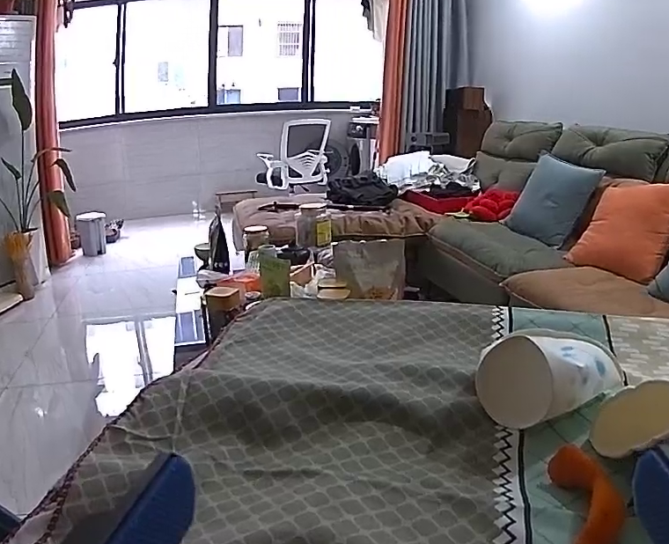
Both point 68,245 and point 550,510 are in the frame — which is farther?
point 68,245

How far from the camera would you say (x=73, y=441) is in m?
1.53

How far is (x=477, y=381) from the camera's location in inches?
12.08

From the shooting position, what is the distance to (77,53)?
4.38 metres

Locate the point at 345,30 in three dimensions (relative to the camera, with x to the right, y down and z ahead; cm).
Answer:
(4.3, -235.7, 495.1)

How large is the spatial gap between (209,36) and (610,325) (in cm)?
506.1

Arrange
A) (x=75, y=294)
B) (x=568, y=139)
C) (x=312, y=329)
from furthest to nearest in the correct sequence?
(x=75, y=294)
(x=568, y=139)
(x=312, y=329)

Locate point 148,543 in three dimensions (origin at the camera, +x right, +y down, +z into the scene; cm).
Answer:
(-3.5, 4.8, 8.5)

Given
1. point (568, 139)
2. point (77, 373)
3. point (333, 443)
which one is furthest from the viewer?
point (568, 139)

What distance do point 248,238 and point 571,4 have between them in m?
2.20

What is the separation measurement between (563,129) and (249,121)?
3.12m

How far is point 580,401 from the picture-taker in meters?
0.29

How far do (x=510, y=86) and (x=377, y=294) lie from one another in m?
2.61

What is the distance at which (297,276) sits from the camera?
4.414ft

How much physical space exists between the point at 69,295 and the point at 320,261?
2.06 meters

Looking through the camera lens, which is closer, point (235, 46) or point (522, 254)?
point (522, 254)

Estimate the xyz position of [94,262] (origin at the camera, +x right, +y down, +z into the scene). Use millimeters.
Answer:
(-1676, -79, 3521)

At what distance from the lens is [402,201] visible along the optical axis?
2.95 metres

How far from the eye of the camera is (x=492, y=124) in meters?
3.17

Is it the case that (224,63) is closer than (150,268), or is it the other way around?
(150,268)

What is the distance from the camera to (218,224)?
1706 millimetres

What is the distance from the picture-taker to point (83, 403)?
1758mm

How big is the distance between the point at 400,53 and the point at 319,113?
4.860 ft
